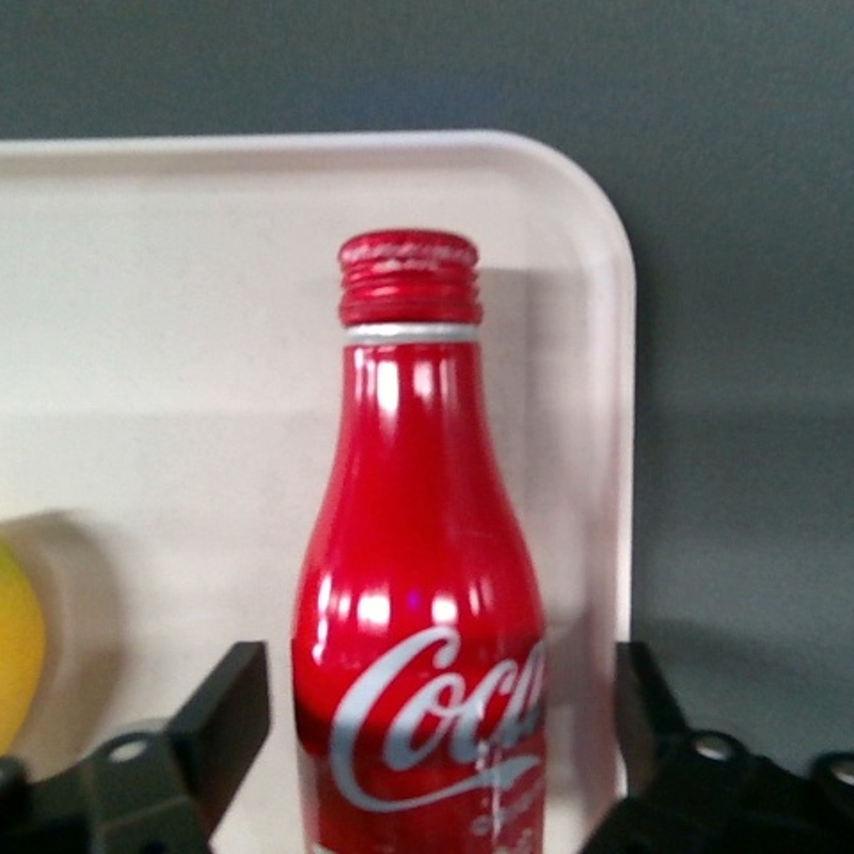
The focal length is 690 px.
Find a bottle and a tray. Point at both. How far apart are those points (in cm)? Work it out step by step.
Bottle: pixel (418, 650), depth ≈ 11.7 cm
Tray: pixel (121, 337), depth ≈ 17.3 cm
Gap in the image plane ≈ 10.1 cm
Depth gap = 17.3 - 11.7 = 5.6 cm
Total distance = √(gap in the image plane² + depth gap²) = √(10.1² + 5.6²) = 11.5 cm
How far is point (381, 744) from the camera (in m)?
0.12
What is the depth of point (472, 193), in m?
0.17
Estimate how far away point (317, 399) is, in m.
0.17
